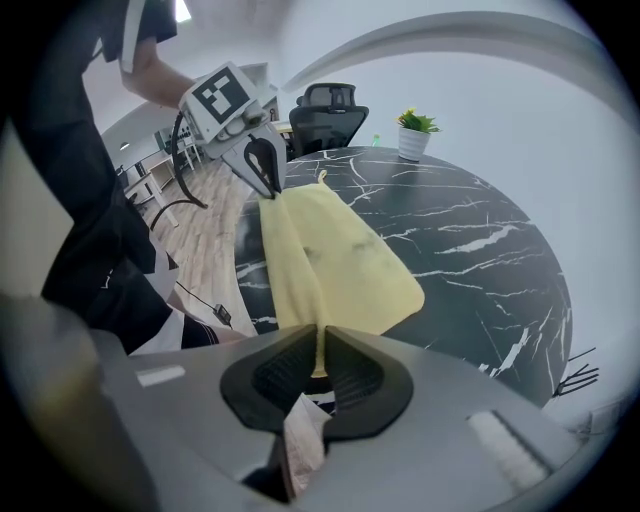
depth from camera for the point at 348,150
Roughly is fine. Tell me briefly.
Looks like 18 inches.

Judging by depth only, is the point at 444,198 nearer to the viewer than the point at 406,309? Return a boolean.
false

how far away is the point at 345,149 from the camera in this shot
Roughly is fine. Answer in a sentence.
It's 19 inches away.

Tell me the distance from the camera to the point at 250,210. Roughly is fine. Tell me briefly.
Maybe 9 inches.

